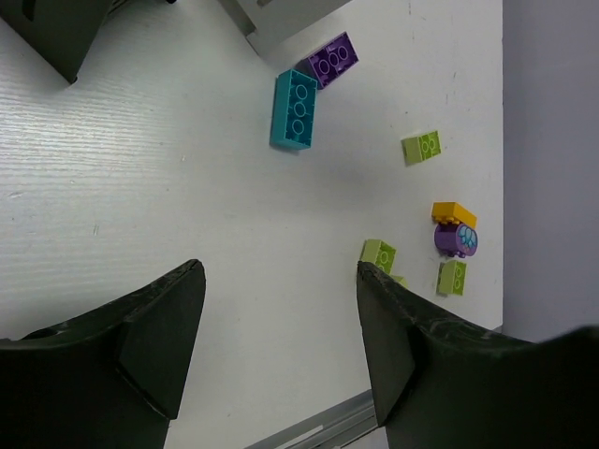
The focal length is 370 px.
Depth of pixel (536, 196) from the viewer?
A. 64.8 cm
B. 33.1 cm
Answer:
A
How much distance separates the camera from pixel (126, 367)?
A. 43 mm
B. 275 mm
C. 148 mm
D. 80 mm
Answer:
D
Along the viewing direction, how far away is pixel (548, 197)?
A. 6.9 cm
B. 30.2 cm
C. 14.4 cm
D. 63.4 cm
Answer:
D
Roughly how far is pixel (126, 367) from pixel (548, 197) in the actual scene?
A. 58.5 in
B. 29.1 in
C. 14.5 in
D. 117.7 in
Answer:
B
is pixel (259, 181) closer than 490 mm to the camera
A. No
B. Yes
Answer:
B
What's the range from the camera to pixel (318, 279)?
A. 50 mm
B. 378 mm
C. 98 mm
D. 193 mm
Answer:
B
